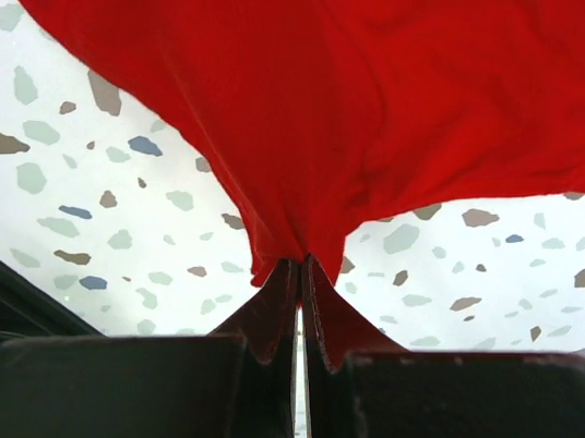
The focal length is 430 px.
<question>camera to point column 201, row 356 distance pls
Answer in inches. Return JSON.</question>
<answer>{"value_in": 1.3}</answer>
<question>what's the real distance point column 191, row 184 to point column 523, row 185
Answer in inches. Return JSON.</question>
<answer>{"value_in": 6.9}</answer>
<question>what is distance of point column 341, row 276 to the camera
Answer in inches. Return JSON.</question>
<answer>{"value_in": 10.6}</answer>
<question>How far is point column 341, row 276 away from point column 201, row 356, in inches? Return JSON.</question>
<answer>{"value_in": 9.5}</answer>
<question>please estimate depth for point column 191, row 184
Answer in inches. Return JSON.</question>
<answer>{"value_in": 8.8}</answer>
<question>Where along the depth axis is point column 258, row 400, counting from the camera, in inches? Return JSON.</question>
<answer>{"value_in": 1.9}</answer>
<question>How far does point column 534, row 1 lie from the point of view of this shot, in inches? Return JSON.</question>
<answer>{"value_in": 6.9}</answer>
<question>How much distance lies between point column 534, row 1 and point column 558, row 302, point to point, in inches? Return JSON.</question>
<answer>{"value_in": 8.4}</answer>
